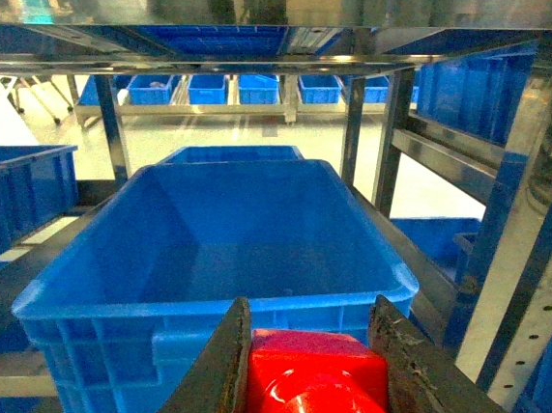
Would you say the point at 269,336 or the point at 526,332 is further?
the point at 526,332

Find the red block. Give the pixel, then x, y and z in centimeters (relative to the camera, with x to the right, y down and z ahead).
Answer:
(316, 393), at (0.7, 3.4, 7.0)

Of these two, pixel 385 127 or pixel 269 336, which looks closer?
pixel 269 336

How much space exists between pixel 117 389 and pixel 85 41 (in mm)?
367

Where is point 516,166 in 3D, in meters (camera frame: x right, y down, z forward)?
(0.231, -0.038, 0.376)

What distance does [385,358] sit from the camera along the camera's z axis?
0.083m

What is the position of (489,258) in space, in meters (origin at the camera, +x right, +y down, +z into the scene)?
(0.230, 0.056, 0.417)

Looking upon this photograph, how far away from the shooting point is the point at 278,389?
0.244ft

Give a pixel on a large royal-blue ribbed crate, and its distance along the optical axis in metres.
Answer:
(220, 271), 0.658 metres

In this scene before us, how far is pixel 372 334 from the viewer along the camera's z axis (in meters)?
0.092

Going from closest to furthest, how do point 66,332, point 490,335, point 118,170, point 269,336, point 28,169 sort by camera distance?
point 269,336 → point 66,332 → point 490,335 → point 28,169 → point 118,170

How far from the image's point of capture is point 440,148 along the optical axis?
2.648 ft

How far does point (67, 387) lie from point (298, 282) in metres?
0.374

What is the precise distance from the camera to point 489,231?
1.371 feet

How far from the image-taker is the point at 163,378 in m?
0.309

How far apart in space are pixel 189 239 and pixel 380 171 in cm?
60.3

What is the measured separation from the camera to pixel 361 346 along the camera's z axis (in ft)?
0.289

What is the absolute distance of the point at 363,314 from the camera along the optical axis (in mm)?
304

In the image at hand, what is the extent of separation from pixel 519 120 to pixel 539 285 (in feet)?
0.622
